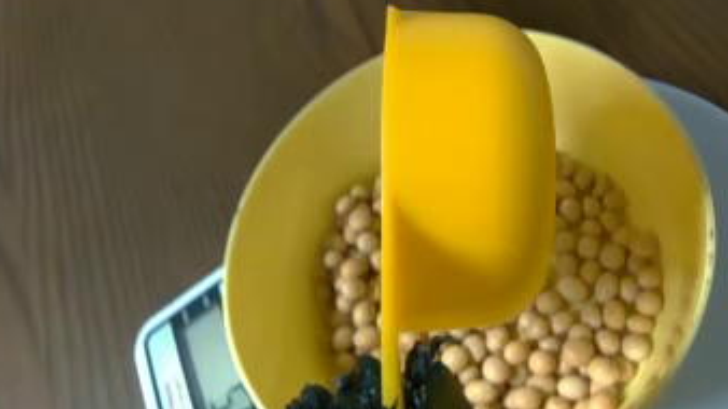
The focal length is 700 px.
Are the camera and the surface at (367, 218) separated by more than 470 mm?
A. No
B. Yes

A.

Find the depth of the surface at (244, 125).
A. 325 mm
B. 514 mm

A.

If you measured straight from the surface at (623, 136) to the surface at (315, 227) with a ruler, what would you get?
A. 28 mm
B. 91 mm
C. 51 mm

B.

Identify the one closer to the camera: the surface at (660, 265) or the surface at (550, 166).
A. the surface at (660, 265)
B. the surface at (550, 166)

B.

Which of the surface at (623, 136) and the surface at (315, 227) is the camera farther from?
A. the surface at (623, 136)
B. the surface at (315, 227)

B.

